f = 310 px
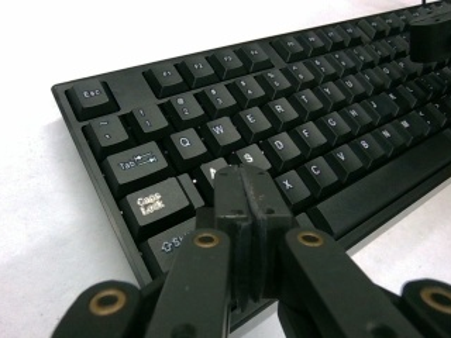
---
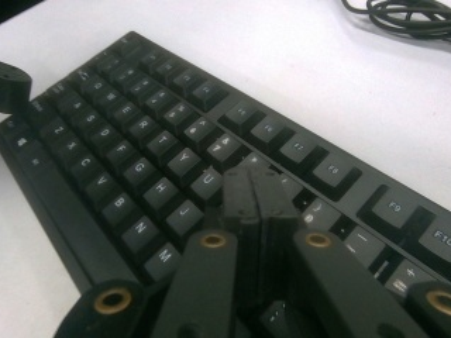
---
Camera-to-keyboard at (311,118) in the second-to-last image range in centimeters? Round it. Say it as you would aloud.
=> seventeen centimetres
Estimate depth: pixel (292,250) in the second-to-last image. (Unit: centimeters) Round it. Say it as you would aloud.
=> seven centimetres
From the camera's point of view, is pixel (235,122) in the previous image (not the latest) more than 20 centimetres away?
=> nope
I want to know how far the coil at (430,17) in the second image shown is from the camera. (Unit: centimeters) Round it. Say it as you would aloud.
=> twenty centimetres
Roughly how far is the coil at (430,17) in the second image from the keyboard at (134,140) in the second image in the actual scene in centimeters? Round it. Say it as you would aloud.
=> twenty-one centimetres
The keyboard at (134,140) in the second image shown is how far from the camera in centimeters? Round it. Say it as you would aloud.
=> seventeen centimetres
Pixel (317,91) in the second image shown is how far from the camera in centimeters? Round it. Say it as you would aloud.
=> nineteen centimetres
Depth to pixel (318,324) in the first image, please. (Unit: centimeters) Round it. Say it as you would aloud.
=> five centimetres
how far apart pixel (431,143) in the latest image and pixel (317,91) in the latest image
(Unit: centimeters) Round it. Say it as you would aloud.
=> seven centimetres
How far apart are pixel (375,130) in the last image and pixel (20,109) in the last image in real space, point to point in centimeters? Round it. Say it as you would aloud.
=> twenty-one centimetres
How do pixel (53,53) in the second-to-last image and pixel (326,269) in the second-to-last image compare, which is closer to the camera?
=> pixel (326,269) in the second-to-last image
